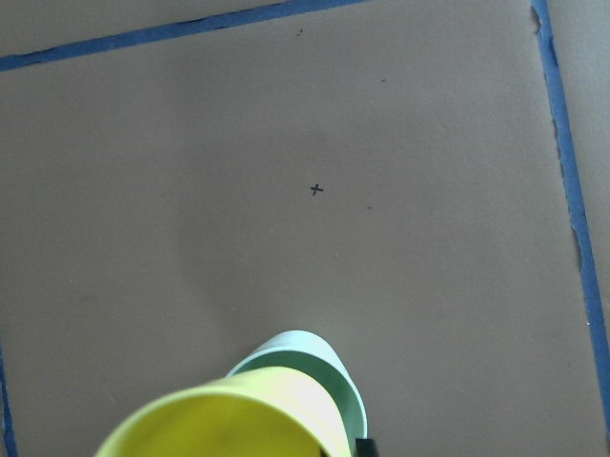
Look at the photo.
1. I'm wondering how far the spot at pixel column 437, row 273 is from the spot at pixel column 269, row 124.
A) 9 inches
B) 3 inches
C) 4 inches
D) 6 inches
D
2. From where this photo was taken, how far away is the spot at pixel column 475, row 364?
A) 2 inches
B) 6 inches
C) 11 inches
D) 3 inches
C
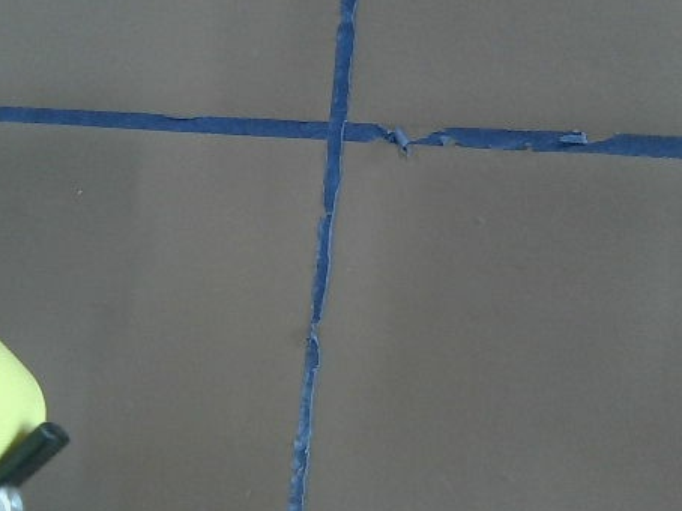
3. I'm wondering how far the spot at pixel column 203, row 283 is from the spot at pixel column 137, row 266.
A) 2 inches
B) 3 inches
A
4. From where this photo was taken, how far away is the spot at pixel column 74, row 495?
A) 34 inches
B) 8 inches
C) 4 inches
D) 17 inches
D
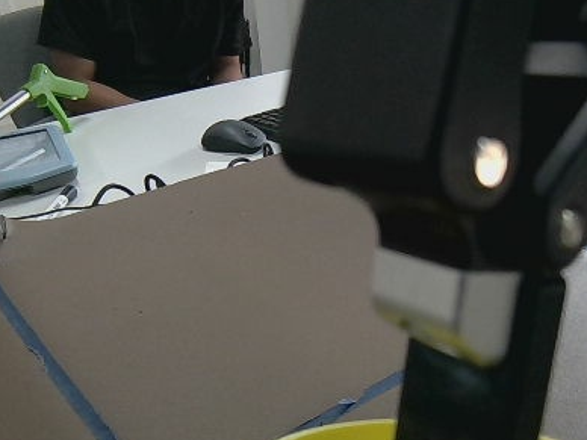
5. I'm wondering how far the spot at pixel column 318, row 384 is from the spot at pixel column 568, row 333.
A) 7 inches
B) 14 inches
A
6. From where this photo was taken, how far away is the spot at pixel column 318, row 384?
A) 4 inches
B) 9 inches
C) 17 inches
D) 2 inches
C
